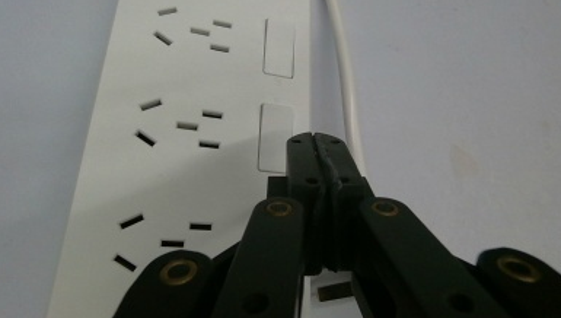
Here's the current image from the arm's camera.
<question>does the point at column 315, row 47 sit closer to the lens than the point at column 117, row 43 does</question>
<answer>No.</answer>
<question>From this vantage point, how far off is the point at column 136, row 79?</question>
<answer>12.6 centimetres.</answer>
<question>Could you check which is nearer to the camera, the point at column 554, row 161 or the point at column 315, row 43?</question>
<answer>The point at column 315, row 43.</answer>
<question>depth from camera for the point at column 414, row 266</question>
<answer>5.7 centimetres.</answer>
